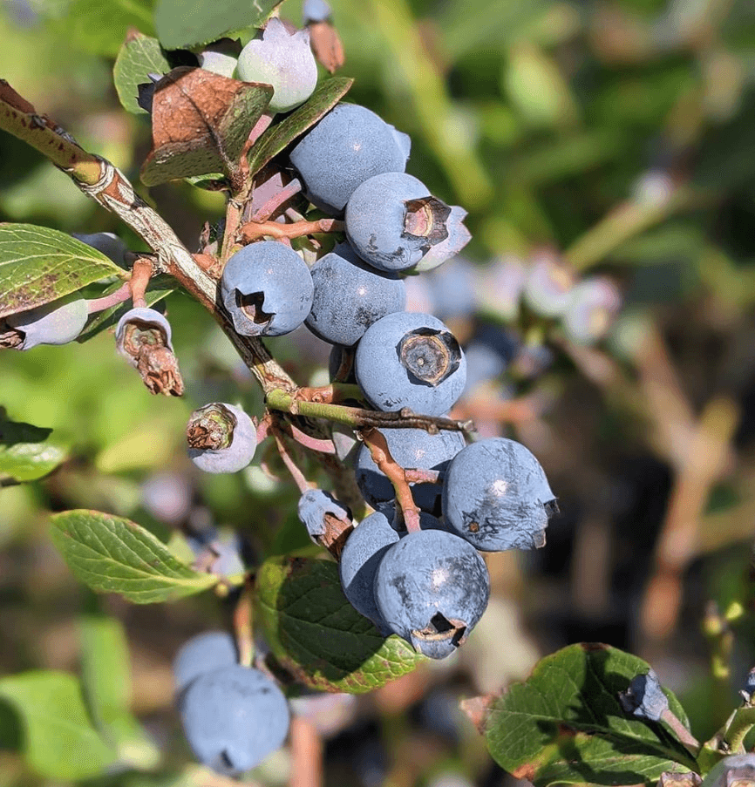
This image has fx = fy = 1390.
<question>farther from camera: the spot at pixel (372, 387) than the green leaf near (324, 629)?</question>
<answer>No.</answer>
<question>Does the berry stem near (361, 415) sit beyond the 8 cm mark from the camera?</question>
<answer>Yes.</answer>
<question>how far away is the brown withered leaf near (200, 123) from the camera in this shot
Measure in centimetres. No need to be exact. Tell me briefly.</question>
<answer>Depth: 17 cm.</answer>
<question>In this image, which is closer: the blueberry near (431, 590) or the spot at pixel (139, 560)? Tell me briefly.</question>
<answer>It's the blueberry near (431, 590).</answer>
<question>How far does the reddish stem near (392, 476) lie from the point of view of this shot in centimetres? No need to be exact. Tell me briefly.</question>
<answer>17 cm.</answer>
